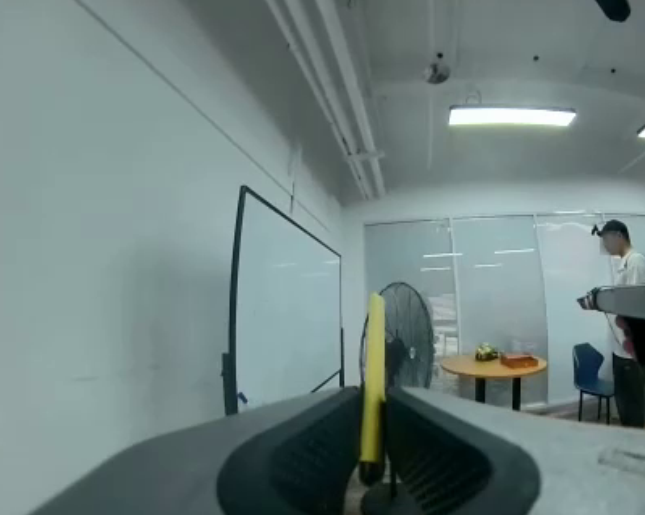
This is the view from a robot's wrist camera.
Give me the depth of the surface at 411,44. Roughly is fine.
181 cm.
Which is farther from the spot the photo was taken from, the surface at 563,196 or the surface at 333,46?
The surface at 563,196 is more distant.
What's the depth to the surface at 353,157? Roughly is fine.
213 cm from the camera.
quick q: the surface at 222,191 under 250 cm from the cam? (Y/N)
Y.
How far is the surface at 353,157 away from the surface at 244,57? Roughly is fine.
About 119 cm.
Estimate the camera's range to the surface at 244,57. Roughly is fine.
130 cm.
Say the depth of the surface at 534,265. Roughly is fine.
That's 212 cm.
